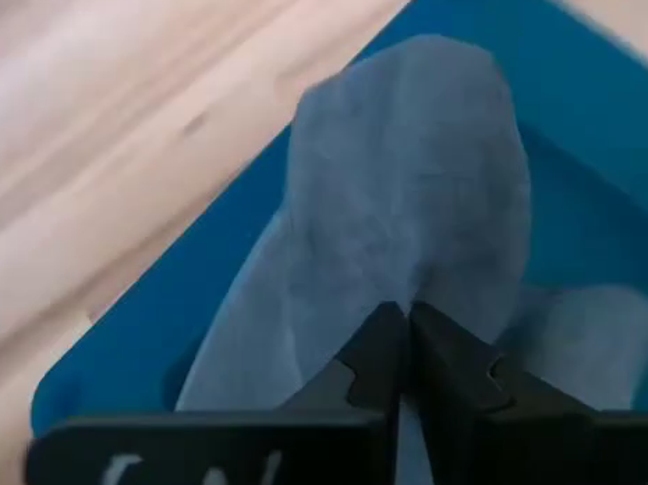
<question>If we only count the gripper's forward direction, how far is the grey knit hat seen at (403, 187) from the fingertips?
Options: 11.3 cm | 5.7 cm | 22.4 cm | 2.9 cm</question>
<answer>2.9 cm</answer>
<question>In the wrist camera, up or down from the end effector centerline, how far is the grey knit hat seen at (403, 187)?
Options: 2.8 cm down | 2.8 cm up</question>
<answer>2.8 cm up</answer>
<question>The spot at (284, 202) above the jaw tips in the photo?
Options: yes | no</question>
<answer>yes</answer>
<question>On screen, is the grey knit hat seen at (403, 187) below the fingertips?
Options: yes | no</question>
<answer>no</answer>
